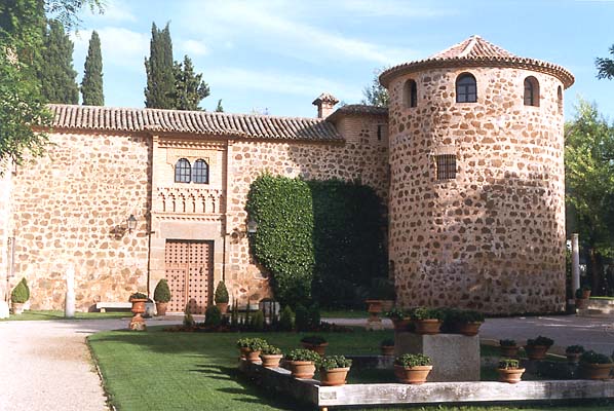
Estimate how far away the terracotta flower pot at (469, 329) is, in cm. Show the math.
Endpoints: (459, 328), (480, 328)
True size: about 27.9 cm
Size in pixels = 480 - 459 = 21 px
Focal length: about 780 px
Depth = focal length * true size / size in pixels = 780 * 27.9 / 21 = 1036.3 cm
